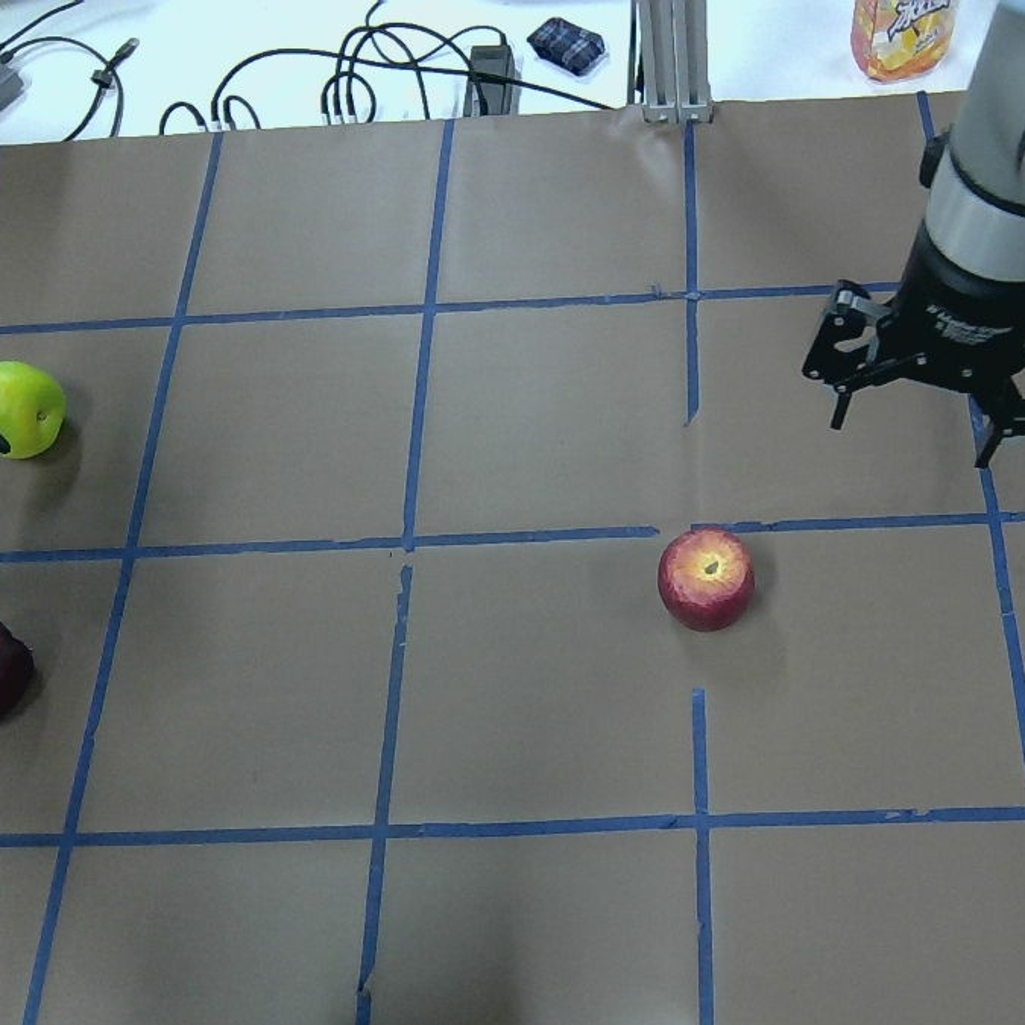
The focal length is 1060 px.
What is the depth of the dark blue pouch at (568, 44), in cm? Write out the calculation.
Edge pixels: (537, 25), (600, 63)
Actual size ≈ 8.8 cm
Size in the image = sqrt((600 - 537)^2 + (63 - 25)^2) = 74 px
Depth = focal length * actual size / size in the image = 1060 * 8.8 / 74 = 126.1 cm
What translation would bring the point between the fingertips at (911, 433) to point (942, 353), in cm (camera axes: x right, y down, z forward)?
-1.1, -2.9, -12.0
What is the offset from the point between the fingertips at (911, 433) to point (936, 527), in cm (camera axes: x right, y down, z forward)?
6.5, 5.6, 20.2
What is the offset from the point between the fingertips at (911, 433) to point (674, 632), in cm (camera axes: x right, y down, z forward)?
-14.9, 14.0, 17.8
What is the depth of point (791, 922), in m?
0.752
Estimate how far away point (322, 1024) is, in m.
0.742
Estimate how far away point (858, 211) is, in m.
1.009
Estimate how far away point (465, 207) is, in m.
1.039
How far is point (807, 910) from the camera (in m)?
0.756
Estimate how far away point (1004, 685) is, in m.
0.817
